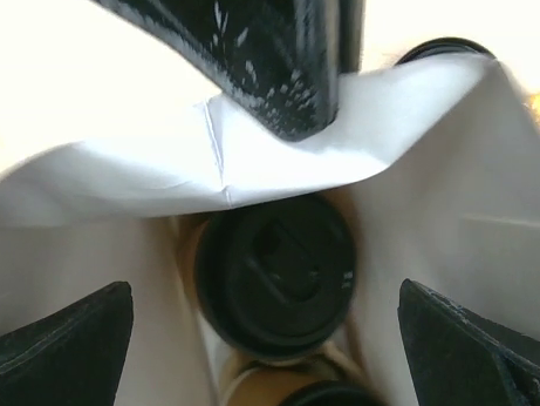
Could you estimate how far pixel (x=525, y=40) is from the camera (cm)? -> It's about 33.8 cm away.
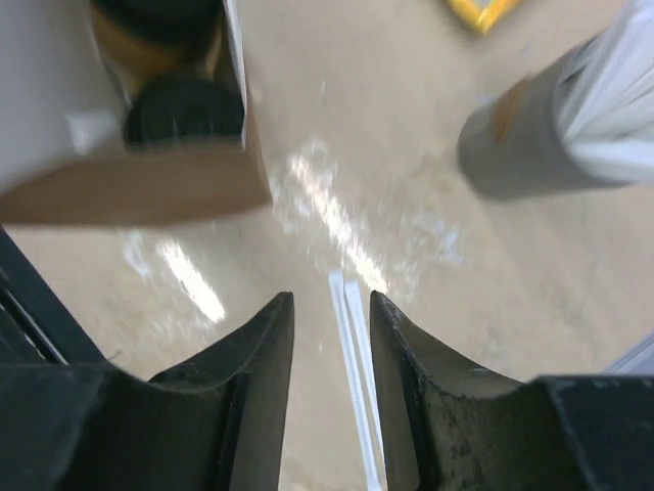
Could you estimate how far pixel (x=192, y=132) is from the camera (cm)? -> It's about 26.4 cm away.
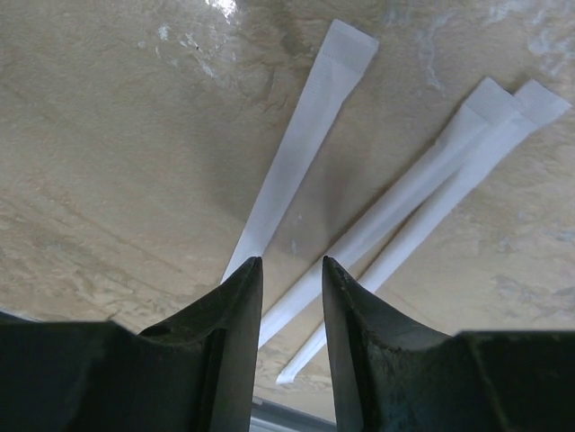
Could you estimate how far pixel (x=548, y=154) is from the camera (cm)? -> It's about 12.1 cm away.
